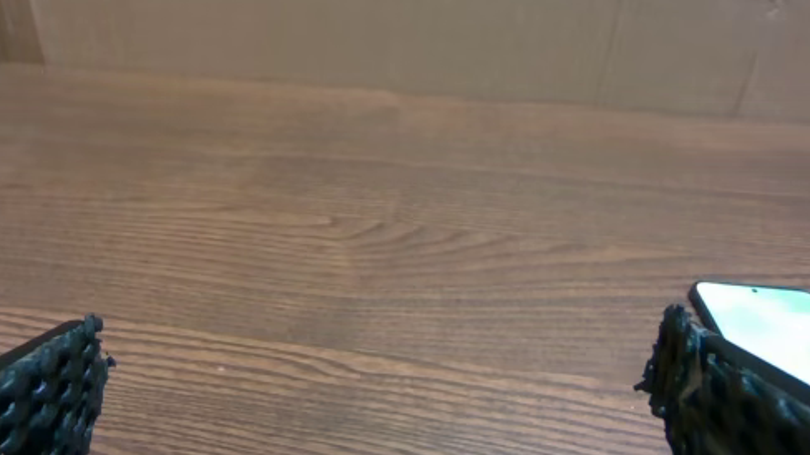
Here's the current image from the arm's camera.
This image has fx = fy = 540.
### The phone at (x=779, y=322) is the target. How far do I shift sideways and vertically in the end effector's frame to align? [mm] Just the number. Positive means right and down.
(245, 151)

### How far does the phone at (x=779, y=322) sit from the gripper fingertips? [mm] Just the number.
334

